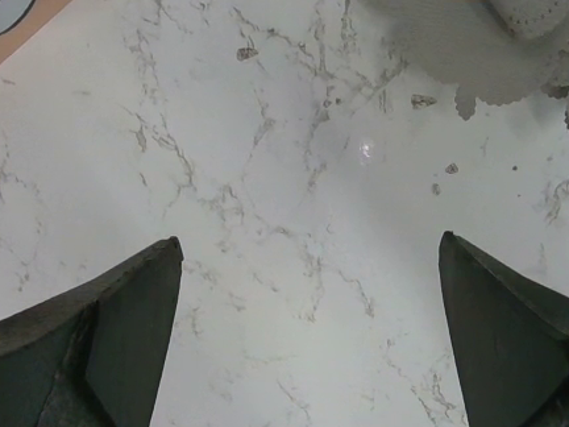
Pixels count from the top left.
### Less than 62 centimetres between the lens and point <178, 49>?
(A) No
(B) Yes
B

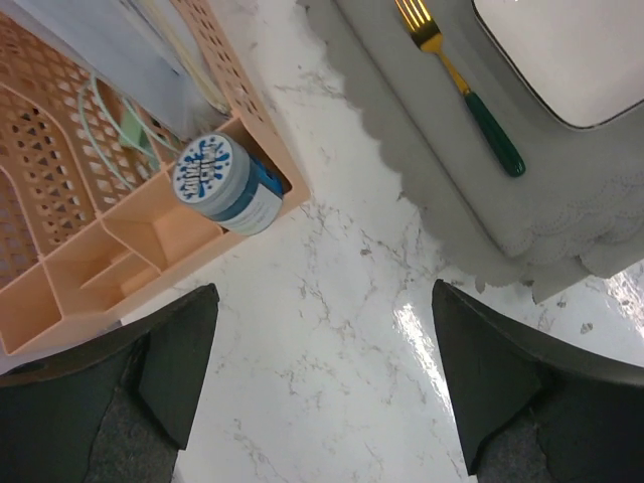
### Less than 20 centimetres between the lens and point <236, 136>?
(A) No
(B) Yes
A

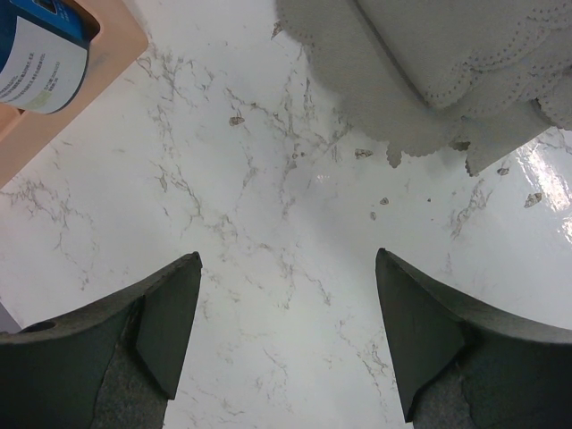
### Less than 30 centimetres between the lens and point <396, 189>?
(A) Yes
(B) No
A

